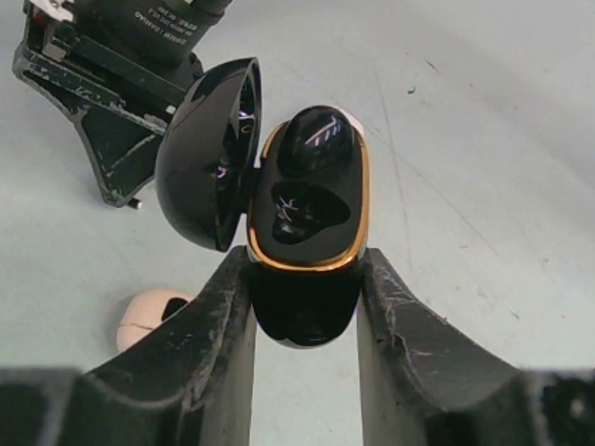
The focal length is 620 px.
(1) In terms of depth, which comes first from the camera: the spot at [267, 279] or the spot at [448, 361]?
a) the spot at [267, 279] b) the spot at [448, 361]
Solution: b
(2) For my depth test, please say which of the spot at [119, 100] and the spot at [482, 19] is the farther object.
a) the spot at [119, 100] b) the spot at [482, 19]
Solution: b
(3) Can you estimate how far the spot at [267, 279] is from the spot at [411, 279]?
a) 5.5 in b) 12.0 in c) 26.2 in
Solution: b
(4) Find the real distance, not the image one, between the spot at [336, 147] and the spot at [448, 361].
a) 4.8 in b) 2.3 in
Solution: b
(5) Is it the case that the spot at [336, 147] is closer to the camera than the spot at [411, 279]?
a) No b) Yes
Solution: b
